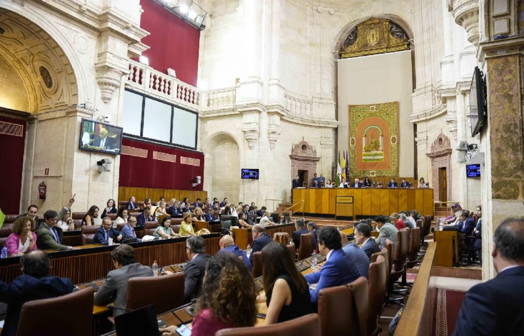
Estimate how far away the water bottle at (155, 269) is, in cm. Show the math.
Edges: (154, 260), (155, 276)
Physical size ≈ 16.3 cm
Apparent size = √((155 − 154)² + (276 − 260)²) = 16 px
Focal length ≈ 340 px
Distance = focal length × physical size / apparent size = 340 × 16.3 / 16 = 346.4 cm
